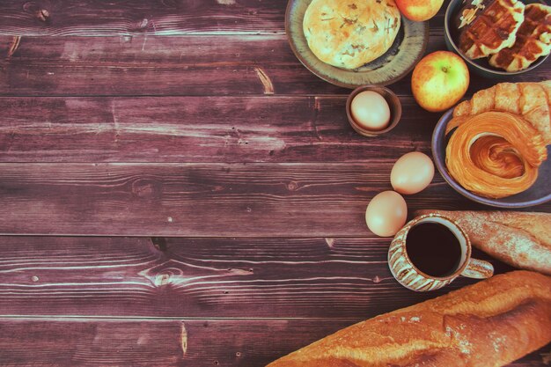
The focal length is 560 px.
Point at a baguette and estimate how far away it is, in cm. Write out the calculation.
Location: (507, 235)
Endpoints: (419, 210), (549, 251)
Span in pixels = sqrt((549 - 419)^2 + (251 - 210)^2) = 136 px
Actual span ≈ 16.7 cm
Distance = focal length * actual span / span in pixels = 560 * 16.7 / 136 = 68.8 cm
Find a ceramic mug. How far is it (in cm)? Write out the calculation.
Location: (422, 278)
Endpoints: (388, 256), (491, 264)
Span in pixels = sqrt((491 - 388)^2 + (264 - 256)^2) = 103 px
Actual span ≈ 11.9 cm
Distance = focal length * actual span / span in pixels = 560 * 11.9 / 103 = 64.7 cm
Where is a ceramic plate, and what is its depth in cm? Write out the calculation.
Location: (509, 201)
Endpoints: (432, 147), (547, 201)
Span in pixels = sqrt((547 - 432)^2 + (201 - 147)^2) = 127 px
Actual span ≈ 15.8 cm
Distance = focal length * actual span / span in pixels = 560 * 15.8 / 127 = 69.7 cm
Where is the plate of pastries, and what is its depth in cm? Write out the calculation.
Location: (498, 145)
Endpoints: (472, 199), (529, 83)
Span in pixels = sqrt((529 - 472)^2 + (199 - 83)^2) = 129 px
Actual span ≈ 15.6 cm
Distance = focal length * actual span / span in pixels = 560 * 15.6 / 129 = 67.7 cm
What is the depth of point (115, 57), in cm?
80.7
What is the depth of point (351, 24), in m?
0.711
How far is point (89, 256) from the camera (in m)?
0.728
